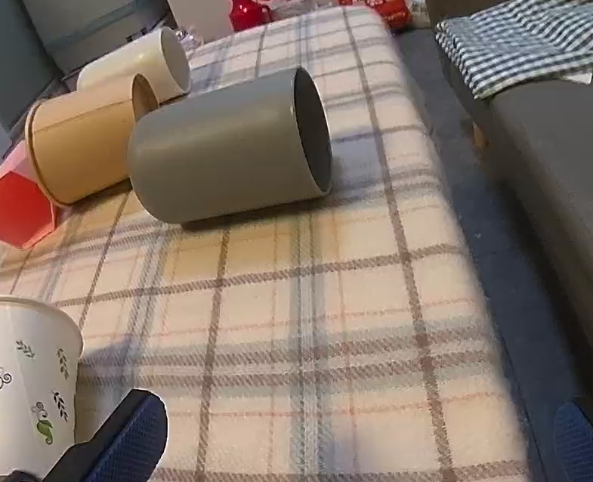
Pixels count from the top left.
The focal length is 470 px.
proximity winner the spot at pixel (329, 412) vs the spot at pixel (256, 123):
spot at pixel (329, 412)
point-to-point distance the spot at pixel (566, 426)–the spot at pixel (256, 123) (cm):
18.0
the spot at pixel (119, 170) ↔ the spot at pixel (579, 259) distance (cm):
46.0
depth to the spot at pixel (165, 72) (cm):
39.9
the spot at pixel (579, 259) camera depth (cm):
44.3
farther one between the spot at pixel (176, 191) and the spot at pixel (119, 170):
spot at pixel (119, 170)
